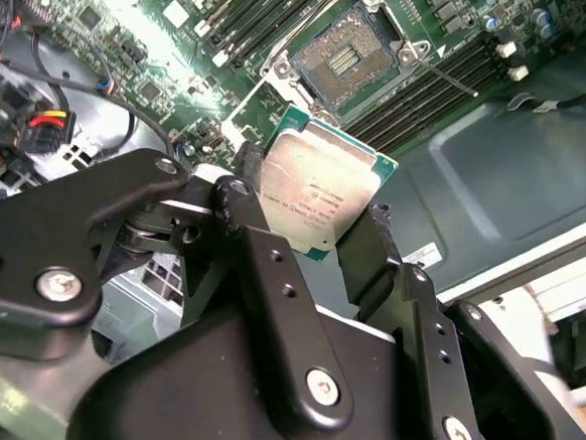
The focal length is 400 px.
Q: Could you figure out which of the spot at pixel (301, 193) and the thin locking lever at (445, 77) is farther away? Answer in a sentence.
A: Of the spot at pixel (301, 193) and the thin locking lever at (445, 77), the more remote from the camera is the thin locking lever at (445, 77).
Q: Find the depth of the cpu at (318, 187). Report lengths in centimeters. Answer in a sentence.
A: From the viewpoint of this photo, the cpu at (318, 187) is 14.5 cm away.
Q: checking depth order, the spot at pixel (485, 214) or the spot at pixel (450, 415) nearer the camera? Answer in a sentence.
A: Looking at the spot at pixel (485, 214) and the spot at pixel (450, 415), the camera sits closer to the spot at pixel (450, 415).
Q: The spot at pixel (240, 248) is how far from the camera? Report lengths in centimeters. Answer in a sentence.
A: The camera is separated from the spot at pixel (240, 248) by 8.8 cm.
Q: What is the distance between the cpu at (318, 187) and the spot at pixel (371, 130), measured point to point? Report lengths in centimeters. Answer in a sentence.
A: The segment joining the cpu at (318, 187) and the spot at pixel (371, 130) has a length of 17.8 cm.
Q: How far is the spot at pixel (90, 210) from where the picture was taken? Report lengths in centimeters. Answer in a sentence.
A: The spot at pixel (90, 210) has a depth from the camera of 7.7 cm.
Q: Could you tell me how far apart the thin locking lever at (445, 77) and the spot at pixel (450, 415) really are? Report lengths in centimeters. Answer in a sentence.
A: A string stretched from the thin locking lever at (445, 77) to the spot at pixel (450, 415) would measure 26.4 cm.
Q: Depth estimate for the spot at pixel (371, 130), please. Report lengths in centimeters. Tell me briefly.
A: The spot at pixel (371, 130) sits 30.5 cm from the camera.
